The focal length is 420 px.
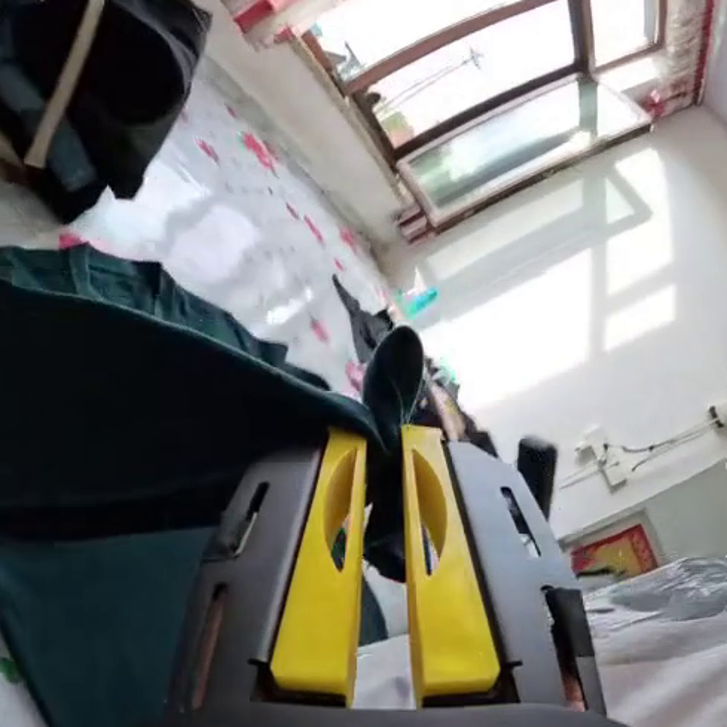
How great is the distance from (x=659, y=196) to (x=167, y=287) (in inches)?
128.87

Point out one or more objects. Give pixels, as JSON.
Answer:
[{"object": "sleeve", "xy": [125, 415]}]

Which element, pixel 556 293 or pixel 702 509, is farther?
pixel 556 293

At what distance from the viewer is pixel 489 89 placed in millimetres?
2778

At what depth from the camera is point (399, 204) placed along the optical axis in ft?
10.376

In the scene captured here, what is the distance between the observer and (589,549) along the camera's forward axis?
2301 mm

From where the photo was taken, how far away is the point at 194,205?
1111mm

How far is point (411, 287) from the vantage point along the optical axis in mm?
3284

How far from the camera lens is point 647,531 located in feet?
7.076

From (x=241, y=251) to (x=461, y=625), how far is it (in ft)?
4.217

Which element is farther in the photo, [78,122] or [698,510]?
[698,510]

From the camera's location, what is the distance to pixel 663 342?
2.362m

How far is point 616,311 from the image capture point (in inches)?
100.52

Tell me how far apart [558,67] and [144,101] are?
11.044ft

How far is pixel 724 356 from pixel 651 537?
1324 mm

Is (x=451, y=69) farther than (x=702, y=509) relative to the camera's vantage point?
Yes

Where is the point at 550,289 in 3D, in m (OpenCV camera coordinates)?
(1.328, -0.566, 2.803)

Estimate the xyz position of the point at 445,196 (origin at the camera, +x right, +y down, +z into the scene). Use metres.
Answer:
(0.635, -1.360, 3.226)
